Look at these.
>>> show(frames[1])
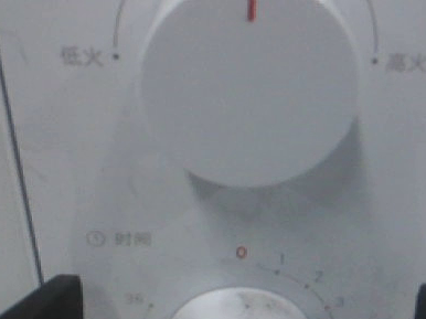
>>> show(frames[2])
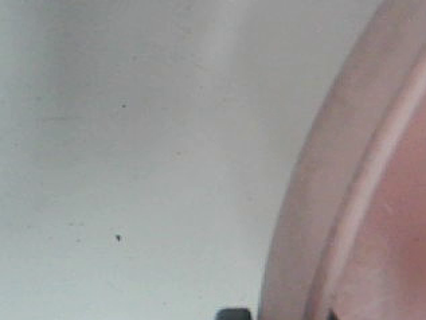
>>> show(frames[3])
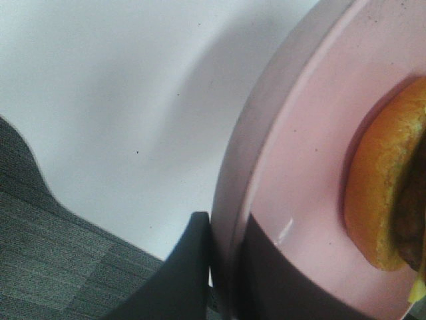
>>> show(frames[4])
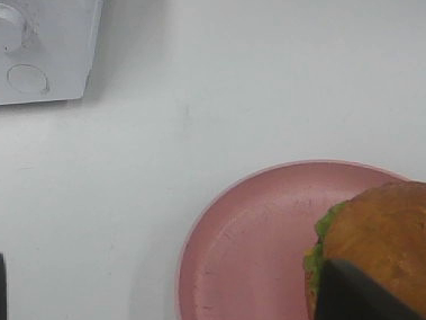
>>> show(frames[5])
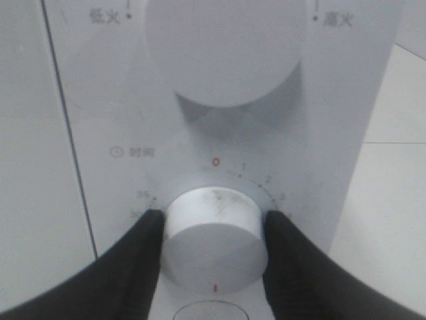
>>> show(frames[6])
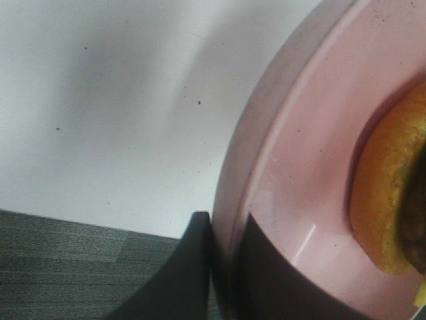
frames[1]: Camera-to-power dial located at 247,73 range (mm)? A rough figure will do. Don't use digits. eighty-eight millimetres
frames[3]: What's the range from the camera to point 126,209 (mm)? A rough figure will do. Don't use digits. two hundred three millimetres
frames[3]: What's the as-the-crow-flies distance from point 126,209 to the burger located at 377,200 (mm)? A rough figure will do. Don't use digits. one hundred thirty-eight millimetres
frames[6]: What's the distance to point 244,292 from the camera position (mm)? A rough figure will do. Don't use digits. seventy-three millimetres
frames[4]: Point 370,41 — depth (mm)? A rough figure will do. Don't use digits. five hundred fifty-nine millimetres
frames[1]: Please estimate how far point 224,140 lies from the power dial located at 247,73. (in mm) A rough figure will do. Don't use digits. twelve millimetres
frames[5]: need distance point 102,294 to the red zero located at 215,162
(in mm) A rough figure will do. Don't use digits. fifty-four millimetres
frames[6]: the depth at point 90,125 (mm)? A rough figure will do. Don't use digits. one hundred seventy-three millimetres
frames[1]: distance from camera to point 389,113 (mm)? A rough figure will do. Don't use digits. one hundred eight millimetres
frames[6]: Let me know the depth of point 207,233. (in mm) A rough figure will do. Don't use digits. one hundred millimetres
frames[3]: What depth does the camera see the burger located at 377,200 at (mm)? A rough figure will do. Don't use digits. one hundred fifty-four millimetres
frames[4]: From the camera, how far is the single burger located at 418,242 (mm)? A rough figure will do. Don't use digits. two hundred ninety-six millimetres
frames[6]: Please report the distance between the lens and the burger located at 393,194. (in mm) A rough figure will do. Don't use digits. one hundred forty-eight millimetres
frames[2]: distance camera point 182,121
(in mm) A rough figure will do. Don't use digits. one hundred ninety-two millimetres
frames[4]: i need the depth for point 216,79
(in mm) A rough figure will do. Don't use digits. five hundred forty-one millimetres
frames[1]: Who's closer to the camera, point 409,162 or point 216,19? point 216,19
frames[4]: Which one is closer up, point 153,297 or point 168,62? point 153,297
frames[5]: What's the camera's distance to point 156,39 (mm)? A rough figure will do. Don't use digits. seventy-four millimetres
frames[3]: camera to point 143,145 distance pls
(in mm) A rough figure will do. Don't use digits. one hundred ninety-seven millimetres
